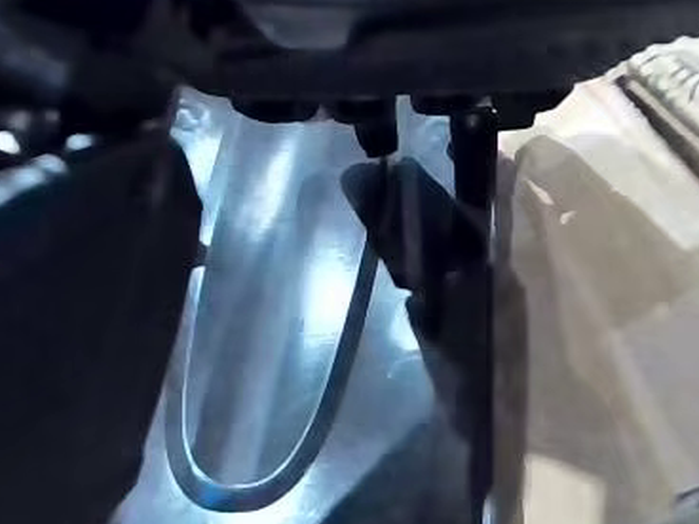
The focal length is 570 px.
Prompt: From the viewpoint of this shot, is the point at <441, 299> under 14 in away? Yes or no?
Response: yes

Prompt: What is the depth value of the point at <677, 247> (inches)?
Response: ~5.7 in

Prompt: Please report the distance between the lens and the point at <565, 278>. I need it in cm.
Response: ~15.7 cm

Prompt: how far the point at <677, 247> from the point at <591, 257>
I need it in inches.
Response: ~0.8 in

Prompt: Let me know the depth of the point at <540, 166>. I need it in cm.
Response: ~18.4 cm

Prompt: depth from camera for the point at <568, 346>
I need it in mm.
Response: ~147 mm

